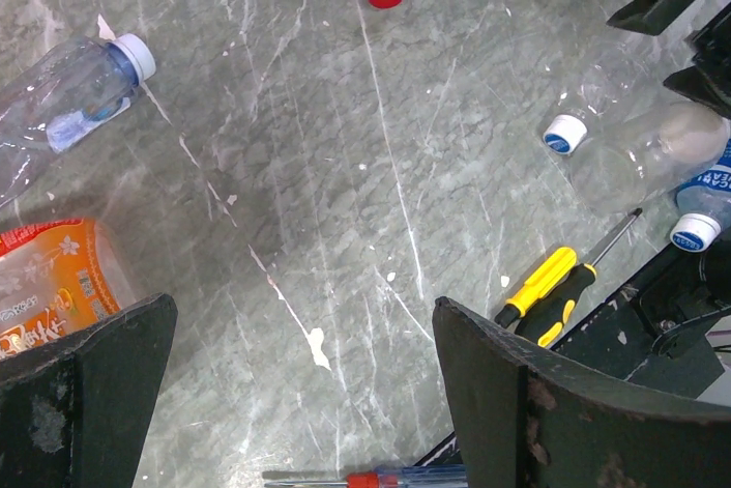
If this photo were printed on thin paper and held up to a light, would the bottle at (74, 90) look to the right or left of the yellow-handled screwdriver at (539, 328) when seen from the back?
Right.
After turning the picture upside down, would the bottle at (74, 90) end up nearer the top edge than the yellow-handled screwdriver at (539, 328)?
No.
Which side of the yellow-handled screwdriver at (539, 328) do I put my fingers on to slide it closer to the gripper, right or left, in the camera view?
Right.
